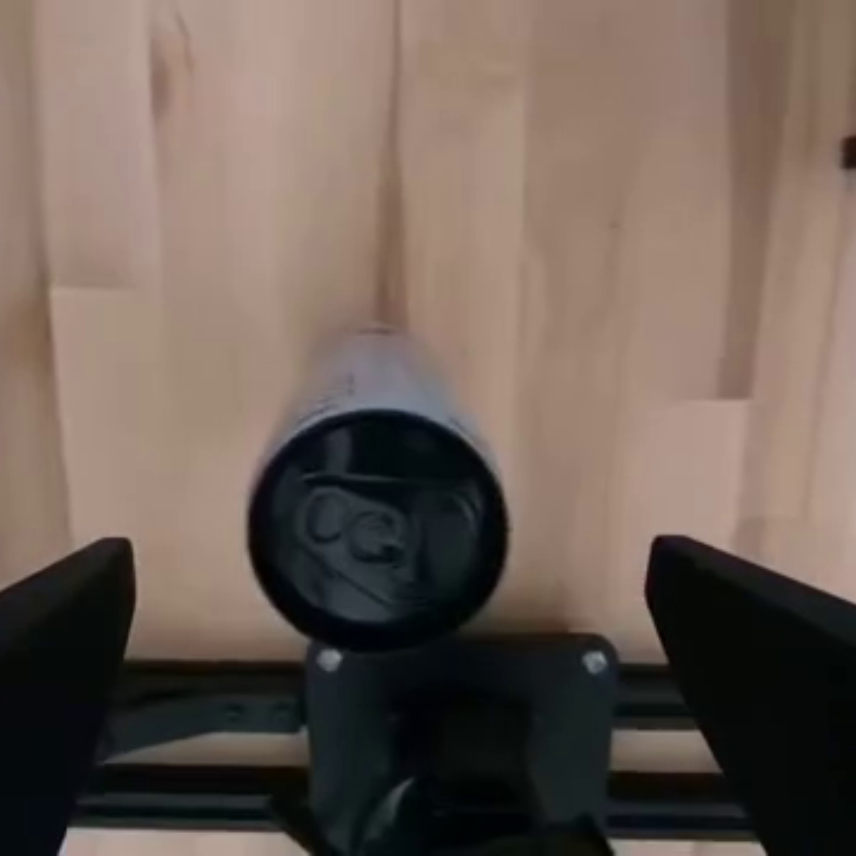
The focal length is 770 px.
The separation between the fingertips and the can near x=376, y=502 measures 0.05m.
